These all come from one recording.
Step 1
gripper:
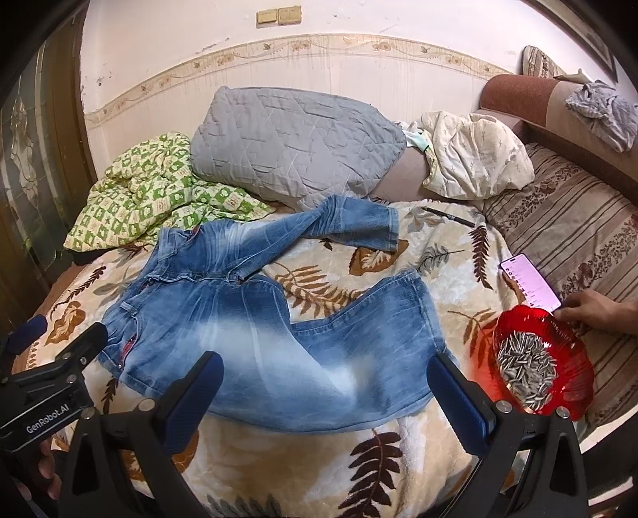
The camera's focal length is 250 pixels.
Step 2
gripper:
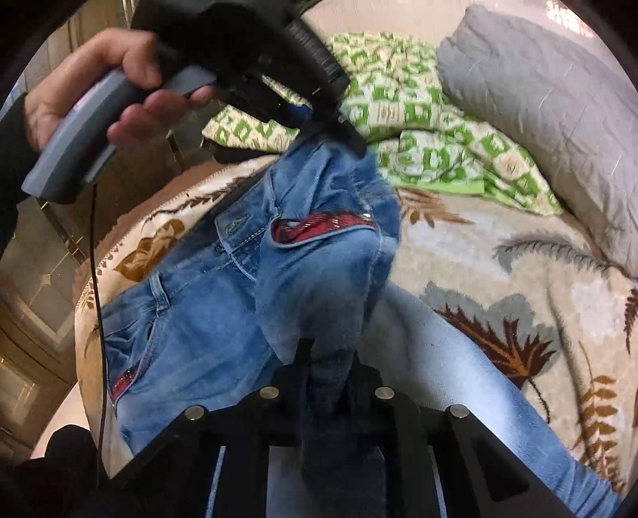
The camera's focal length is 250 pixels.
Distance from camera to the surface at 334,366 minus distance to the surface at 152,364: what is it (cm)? -4
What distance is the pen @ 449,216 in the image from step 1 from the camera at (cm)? 58
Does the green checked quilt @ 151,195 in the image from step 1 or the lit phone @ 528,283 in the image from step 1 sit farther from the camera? green checked quilt
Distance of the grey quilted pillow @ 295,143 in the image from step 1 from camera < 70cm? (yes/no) Yes.
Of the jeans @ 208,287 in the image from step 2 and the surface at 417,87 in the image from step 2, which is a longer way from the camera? surface at 417,87 in the image from step 2
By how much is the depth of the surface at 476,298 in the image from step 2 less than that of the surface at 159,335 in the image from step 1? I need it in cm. 12
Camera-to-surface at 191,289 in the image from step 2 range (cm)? 19
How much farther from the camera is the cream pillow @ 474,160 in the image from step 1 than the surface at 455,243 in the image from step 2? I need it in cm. 32
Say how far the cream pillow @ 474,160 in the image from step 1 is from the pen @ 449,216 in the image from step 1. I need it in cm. 21
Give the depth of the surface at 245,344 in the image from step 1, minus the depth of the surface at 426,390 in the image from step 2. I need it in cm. 18
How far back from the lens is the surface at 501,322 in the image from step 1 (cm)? 28
